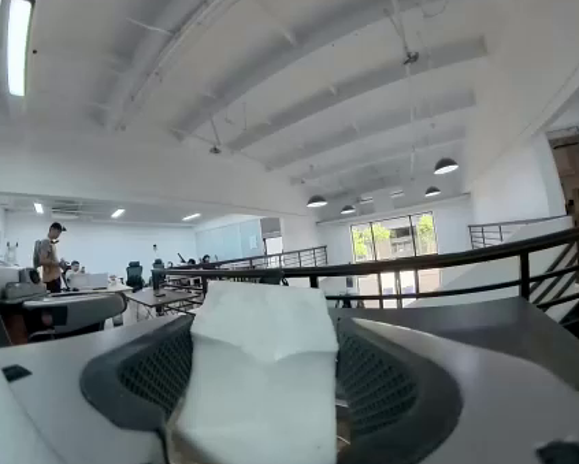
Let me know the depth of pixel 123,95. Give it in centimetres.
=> Depth: 207 centimeters.
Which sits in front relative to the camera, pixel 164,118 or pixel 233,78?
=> That's pixel 233,78.
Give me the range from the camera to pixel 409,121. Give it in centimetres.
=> 429 centimeters.
